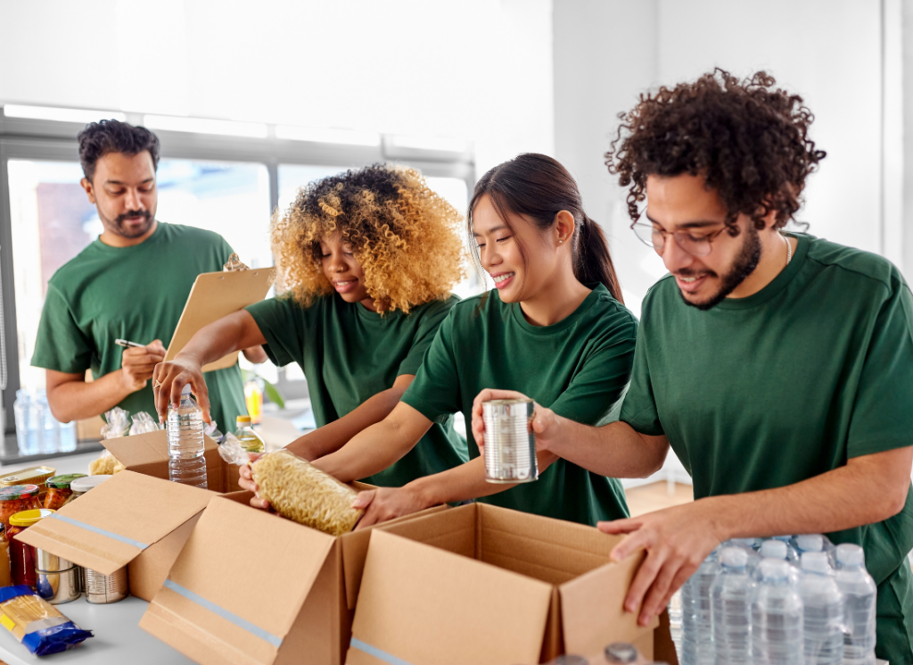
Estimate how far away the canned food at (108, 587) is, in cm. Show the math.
Opposite edges: (84, 584), (128, 584)
Real size ~ 8.4 cm
Apparent size = 128 - 84 = 44 px
Focal length ~ 770 px
Depth = focal length * real size / apparent size = 770 * 8.4 / 44 = 147.0 cm
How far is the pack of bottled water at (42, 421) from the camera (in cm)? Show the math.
Opposite edges: (44, 389), (44, 453)
Real size ~ 28.9 cm
Apparent size = 453 - 389 = 64 px
Depth = focal length * real size / apparent size = 770 * 28.9 / 64 = 347.7 cm
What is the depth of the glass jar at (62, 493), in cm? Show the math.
Opposite edges: (44, 506), (85, 474)
Real size ~ 11.3 cm
Apparent size = sqrt((85 - 44)**2 + (506 - 474)**2) = 52 px
Depth = focal length * real size / apparent size = 770 * 11.3 / 52 = 167.3 cm
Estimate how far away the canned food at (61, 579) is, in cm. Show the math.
Opposite edges: (36, 581), (80, 581)
Real size ~ 8.3 cm
Apparent size = 80 - 36 = 44 px
Depth = focal length * real size / apparent size = 770 * 8.3 / 44 = 145.3 cm
